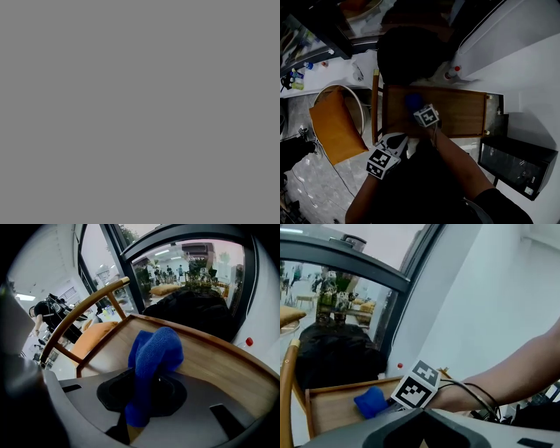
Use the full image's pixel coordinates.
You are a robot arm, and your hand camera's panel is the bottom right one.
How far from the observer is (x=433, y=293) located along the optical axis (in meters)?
0.549

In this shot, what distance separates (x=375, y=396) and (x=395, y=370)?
15.91 inches

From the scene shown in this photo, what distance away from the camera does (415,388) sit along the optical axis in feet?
0.546

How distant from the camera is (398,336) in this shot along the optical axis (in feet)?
2.274

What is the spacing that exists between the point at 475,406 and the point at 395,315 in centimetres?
67.1

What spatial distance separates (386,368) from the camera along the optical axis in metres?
0.755

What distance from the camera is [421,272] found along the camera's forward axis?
0.613m

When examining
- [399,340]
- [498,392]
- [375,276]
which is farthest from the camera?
[399,340]

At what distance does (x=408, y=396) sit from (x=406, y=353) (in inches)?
18.79

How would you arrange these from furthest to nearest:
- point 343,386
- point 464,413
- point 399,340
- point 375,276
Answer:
point 399,340, point 375,276, point 464,413, point 343,386

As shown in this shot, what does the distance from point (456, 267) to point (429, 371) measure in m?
0.522

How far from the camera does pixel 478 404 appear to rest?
153mm

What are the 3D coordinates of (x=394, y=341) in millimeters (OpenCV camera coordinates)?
(-174, 33, 718)

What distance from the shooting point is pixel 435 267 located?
0.558m

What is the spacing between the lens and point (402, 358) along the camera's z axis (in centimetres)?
65.4

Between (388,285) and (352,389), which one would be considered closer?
(352,389)

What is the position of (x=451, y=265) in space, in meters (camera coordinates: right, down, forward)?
(0.153, -0.361, 0.500)

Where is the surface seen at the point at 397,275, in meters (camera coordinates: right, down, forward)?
(-0.122, -0.337, 0.565)

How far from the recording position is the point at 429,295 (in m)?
0.568

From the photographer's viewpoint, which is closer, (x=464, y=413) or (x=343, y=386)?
(x=343, y=386)

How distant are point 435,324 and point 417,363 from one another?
363 millimetres

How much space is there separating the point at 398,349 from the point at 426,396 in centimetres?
54.2

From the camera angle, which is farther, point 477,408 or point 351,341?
point 351,341
